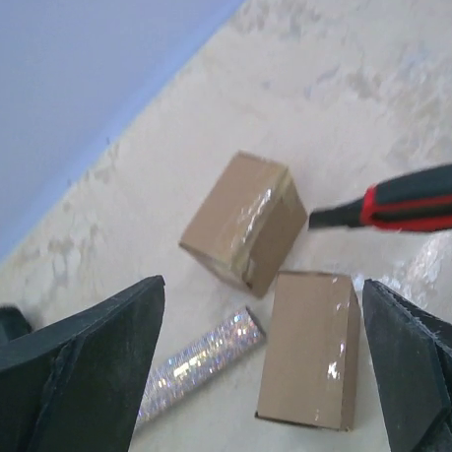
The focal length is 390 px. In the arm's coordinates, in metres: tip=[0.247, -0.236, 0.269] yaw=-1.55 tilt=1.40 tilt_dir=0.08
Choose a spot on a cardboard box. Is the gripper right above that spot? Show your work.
Cardboard box: pixel (309, 373)
Going straight down, the gripper lands at: (337, 366)
Offset right in the picture ~ -0.020 m
Offset up in the picture ~ -0.005 m
Picture right, in the arm's axes = (cos(yaw), sin(yaw)) = (cos(-1.55), sin(-1.55)) = (0.021, -1.000)
Picture up, in the arm's axes = (-sin(yaw), cos(yaw)) = (1.000, 0.021)
Move = offset right * picture right + offset up * picture up = -0.020 * (0.021, -1.000) + (-0.005) * (1.000, 0.021) = (-0.005, 0.020) m
New position = tip + move = (0.247, -0.236) + (-0.005, 0.020) = (0.242, -0.216) m
Distance to move = sqrt((-0.005)**2 + 0.020**2) = 0.021 m
Lined up (within 0.02 m)? 0.021 >= 0.02, so no
